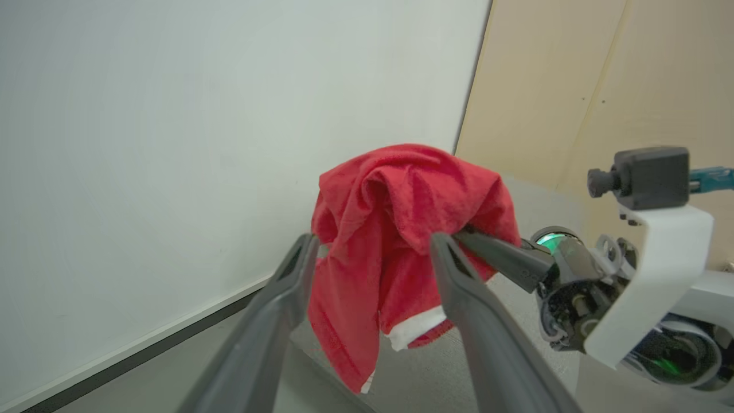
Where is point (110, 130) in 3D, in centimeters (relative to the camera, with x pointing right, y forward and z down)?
(-42.9, 44.5, -15.1)

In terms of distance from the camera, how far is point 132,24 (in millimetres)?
419

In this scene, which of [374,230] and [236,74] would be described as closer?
[374,230]

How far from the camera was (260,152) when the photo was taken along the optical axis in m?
0.69

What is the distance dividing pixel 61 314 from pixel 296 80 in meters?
0.68

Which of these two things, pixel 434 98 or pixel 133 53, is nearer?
pixel 133 53

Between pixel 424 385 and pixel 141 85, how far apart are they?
67.4 cm

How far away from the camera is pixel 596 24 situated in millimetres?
889

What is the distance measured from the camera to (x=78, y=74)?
388 mm

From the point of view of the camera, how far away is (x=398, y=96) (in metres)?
1.07

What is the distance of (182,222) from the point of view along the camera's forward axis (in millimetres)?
592

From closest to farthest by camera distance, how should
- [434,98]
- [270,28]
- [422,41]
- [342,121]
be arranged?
1. [270,28]
2. [342,121]
3. [422,41]
4. [434,98]

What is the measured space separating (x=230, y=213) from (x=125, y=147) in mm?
251

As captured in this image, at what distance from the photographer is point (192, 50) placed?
0.50 m

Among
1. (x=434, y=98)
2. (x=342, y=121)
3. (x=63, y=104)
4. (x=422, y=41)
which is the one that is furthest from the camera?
(x=434, y=98)

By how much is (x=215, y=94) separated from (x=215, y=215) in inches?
10.48

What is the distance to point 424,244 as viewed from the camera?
0.16 meters

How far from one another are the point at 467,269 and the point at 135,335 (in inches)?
30.20

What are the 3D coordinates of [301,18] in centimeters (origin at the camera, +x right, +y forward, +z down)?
(-15.8, 64.6, -48.2)

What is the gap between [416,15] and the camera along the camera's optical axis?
98.9cm

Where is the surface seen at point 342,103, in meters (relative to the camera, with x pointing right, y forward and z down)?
(-0.077, 0.850, -0.359)

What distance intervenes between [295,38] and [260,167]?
12.62 inches

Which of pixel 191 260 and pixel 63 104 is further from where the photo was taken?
pixel 191 260
